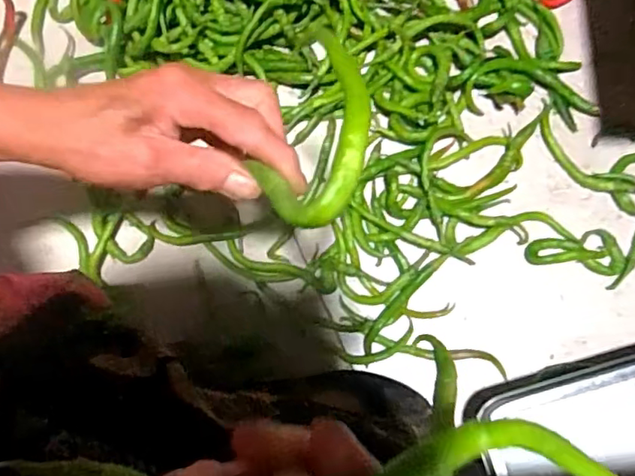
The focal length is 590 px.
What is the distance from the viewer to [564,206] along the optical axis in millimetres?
683

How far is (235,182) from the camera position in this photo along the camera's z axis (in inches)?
12.61

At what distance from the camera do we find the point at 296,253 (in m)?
0.67

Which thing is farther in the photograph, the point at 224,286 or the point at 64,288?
the point at 224,286

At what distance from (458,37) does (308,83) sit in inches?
7.63

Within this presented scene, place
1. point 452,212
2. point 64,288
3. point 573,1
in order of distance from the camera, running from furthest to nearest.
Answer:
point 573,1, point 452,212, point 64,288

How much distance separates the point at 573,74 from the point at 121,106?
63.1 centimetres

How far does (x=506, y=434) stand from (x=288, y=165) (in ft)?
0.61

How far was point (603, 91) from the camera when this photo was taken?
2.457 feet

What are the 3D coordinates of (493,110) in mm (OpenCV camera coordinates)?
(212, -153, 709)

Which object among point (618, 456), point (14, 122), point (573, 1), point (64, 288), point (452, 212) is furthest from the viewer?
point (573, 1)

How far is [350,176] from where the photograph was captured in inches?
11.35

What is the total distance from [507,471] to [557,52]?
19.27 inches

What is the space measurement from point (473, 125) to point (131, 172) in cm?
50.9

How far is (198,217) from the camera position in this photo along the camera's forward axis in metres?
0.68

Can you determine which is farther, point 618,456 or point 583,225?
point 583,225

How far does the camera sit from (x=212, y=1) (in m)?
0.69

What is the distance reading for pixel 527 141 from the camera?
68.4 cm

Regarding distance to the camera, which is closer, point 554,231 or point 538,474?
point 538,474

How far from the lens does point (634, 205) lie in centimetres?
68.0

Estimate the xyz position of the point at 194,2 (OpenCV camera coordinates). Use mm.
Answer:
(-143, -272, 680)

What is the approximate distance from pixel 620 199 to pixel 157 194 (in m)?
0.54

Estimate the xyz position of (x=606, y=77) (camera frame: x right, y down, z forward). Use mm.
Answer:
(365, -202, 743)
